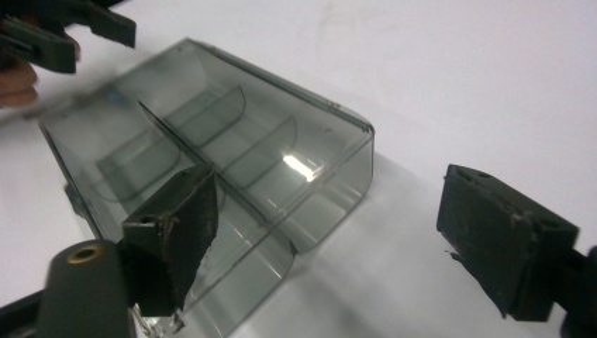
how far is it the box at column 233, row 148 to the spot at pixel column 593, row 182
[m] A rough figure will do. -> 0.21 metres
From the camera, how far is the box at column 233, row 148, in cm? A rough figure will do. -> 22 centimetres
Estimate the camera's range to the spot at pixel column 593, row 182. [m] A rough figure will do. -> 0.16 metres
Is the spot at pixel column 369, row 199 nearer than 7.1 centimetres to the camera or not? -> no
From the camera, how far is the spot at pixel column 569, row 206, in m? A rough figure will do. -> 0.15 metres
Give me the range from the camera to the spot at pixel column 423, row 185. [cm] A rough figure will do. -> 17 centimetres
